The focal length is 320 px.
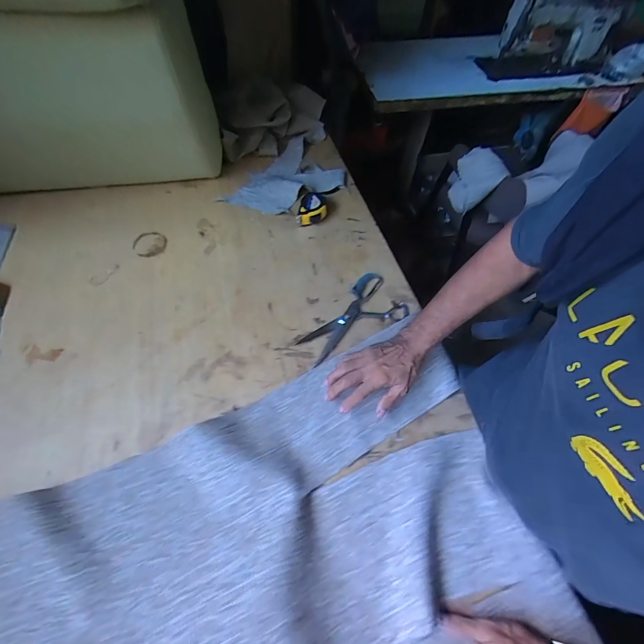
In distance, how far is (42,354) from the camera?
22.93 inches

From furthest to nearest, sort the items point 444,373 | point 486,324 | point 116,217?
point 116,217 → point 444,373 → point 486,324

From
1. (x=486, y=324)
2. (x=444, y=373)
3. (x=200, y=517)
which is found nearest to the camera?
(x=486, y=324)

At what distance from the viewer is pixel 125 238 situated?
0.733 meters

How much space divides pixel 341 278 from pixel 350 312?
94 mm

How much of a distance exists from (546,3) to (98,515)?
6.340 feet

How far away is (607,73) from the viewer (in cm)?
128.8

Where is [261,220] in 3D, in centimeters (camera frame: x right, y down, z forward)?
(-15.1, -25.1, 78.6)

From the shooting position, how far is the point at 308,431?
531 millimetres

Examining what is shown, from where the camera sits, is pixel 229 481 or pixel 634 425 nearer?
pixel 634 425

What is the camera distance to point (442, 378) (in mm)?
583

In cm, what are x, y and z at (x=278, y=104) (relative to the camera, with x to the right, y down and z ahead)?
(-12.0, -60.0, 87.6)

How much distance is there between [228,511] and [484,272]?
506mm

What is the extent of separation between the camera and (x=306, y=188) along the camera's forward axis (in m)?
0.820

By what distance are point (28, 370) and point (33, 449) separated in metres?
0.147

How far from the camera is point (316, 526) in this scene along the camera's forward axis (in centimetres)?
46.2

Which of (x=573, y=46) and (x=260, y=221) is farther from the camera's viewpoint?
(x=573, y=46)

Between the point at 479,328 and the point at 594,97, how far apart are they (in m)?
1.610

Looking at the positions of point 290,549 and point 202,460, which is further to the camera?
point 202,460

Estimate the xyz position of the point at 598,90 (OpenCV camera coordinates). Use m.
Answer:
(1.139, -0.956, 1.309)

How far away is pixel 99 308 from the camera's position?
2.108ft

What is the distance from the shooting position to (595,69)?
1283 mm

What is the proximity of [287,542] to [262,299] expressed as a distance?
428 millimetres
